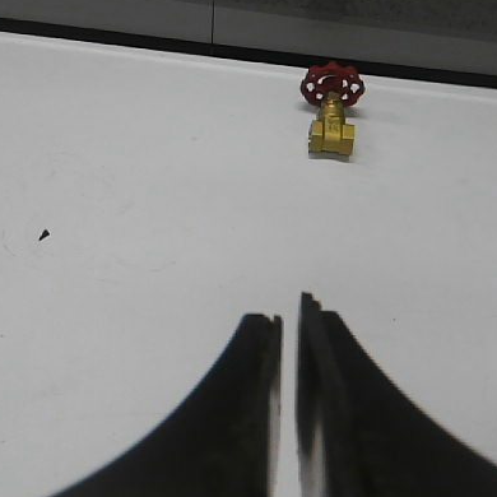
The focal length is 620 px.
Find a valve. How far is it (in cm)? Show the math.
Position in the image: (331, 87)
Edges: (327, 151), (334, 62)
Span in the image = sqrt((334 - 327)^2 + (151 - 62)^2) = 89 px
Physical span: about 7.1 cm
Depth = focal length * physical span / span in the image = 620 * 7.1 / 89 = 49.5 cm
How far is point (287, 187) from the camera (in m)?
0.462
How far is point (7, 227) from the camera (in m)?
0.407
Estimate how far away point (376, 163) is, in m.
0.491
